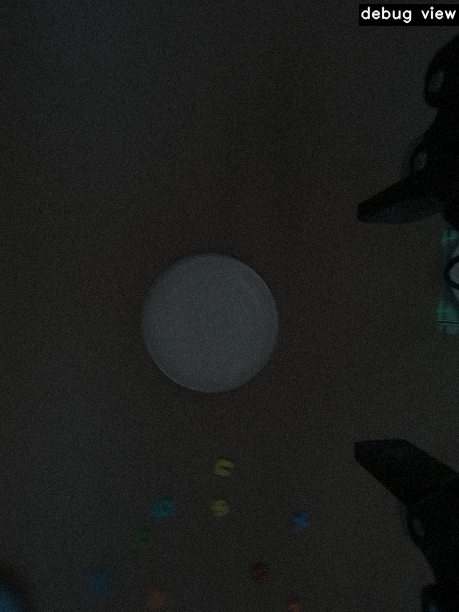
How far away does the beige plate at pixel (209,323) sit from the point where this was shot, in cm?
Maybe 55.7 cm.

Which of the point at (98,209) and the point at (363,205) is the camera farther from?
The point at (98,209) lies farther out.

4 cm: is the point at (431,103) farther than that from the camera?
Yes

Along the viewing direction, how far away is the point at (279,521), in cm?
Estimated at 59.9 cm.

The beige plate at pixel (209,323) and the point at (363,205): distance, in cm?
~43.2 cm

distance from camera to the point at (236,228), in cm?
57.1 cm, roughly.

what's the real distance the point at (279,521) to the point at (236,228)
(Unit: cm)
Roughly 47.8 cm in a straight line.

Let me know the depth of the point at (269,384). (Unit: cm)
It's about 59.0 cm away.

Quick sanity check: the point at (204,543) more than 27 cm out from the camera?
Yes

